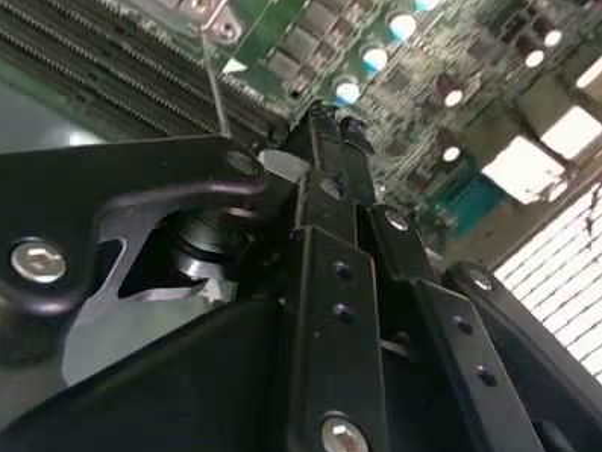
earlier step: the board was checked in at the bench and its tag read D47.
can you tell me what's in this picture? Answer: it's a close-up of a black mechanical gripper with silver screws reaching over a green circuit board full of small electronic parts.
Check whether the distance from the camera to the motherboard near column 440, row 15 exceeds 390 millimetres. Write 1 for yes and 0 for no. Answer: 0
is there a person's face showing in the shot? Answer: no, there isn't
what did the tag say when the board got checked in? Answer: the tag said D47.
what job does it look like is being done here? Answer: working on a computer circuit board
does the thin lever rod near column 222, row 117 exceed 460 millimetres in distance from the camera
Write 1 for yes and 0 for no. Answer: 0
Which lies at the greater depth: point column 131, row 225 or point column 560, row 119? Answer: Point column 560, row 119
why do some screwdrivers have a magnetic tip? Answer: so the screw stays on the tip while you line it up and drive it in.
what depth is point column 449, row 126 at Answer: 217 millimetres
